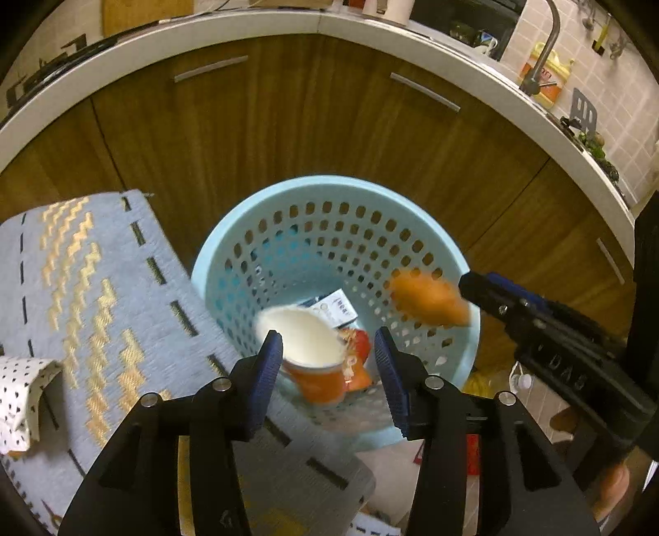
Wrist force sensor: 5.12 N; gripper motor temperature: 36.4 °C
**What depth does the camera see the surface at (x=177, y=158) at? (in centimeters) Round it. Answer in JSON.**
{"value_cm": 37}

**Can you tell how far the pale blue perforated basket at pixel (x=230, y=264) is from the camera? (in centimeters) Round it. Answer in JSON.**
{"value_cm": 24}

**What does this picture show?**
A wide-angle view of a kitchen shows a black gripper over a perforated basket with a few items in it, next to a patterned cloth and in front of wood-grain cabinets.

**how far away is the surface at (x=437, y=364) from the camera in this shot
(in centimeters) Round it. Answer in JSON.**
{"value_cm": 23}

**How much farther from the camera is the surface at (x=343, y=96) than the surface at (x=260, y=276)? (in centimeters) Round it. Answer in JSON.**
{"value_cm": 14}

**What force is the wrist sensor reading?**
The wrist force sensor reads 5.12 N.

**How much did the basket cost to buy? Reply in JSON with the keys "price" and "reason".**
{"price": null, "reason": "The photo can't show what the basket cost, so I can't tell."}

